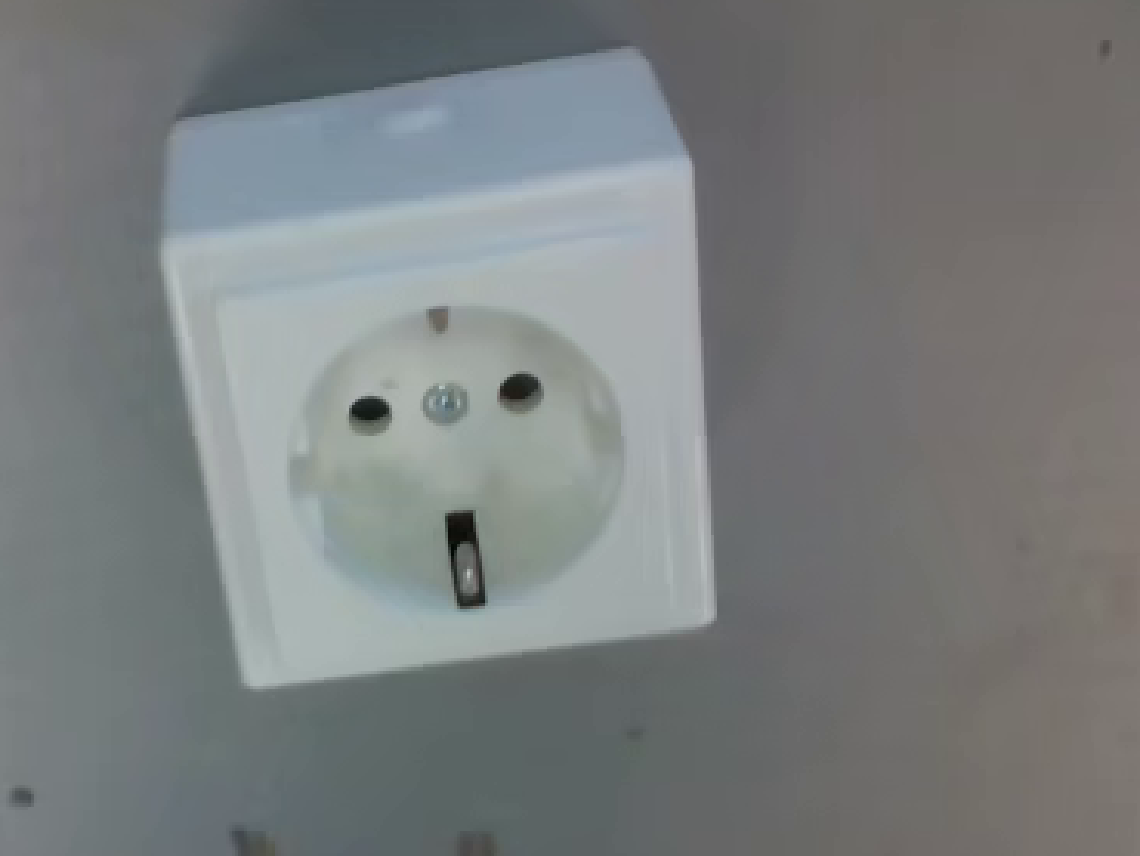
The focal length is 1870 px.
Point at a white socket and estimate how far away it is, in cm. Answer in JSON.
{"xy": [430, 282], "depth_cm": 21.0}
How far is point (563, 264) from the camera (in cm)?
21.0
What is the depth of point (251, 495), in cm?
22.3
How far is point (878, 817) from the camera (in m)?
0.31
